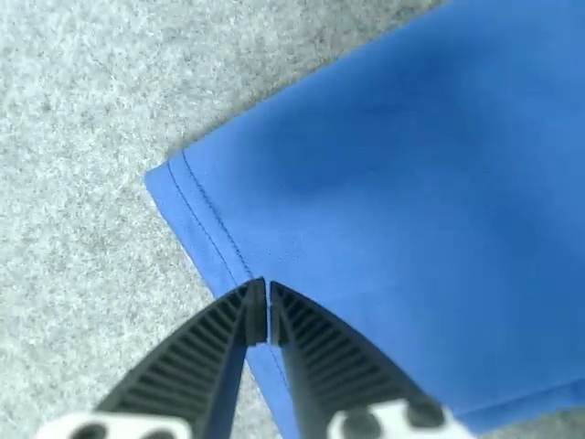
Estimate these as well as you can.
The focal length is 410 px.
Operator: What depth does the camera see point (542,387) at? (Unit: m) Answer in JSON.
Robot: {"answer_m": 0.163}
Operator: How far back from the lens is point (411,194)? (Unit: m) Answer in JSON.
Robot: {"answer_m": 0.160}
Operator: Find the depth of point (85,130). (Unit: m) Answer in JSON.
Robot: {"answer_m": 0.181}
